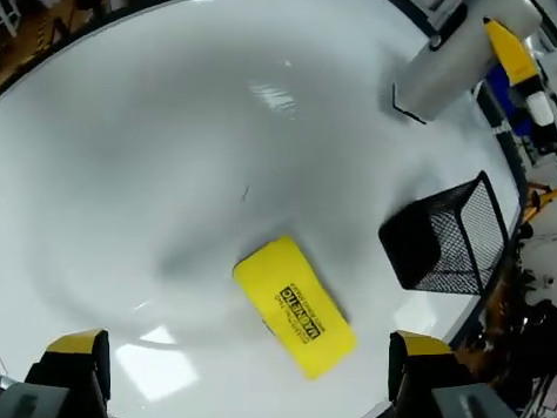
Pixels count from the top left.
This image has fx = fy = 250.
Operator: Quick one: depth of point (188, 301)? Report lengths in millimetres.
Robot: Estimated at 170 millimetres.
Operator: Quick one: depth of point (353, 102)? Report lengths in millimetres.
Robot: Estimated at 255 millimetres.
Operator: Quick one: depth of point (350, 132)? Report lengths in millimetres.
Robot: Estimated at 242 millimetres.
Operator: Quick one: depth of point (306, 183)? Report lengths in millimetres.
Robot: Estimated at 215 millimetres.
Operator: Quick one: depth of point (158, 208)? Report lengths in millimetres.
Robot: Estimated at 179 millimetres.
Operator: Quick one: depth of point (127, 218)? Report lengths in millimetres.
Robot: Estimated at 171 millimetres.
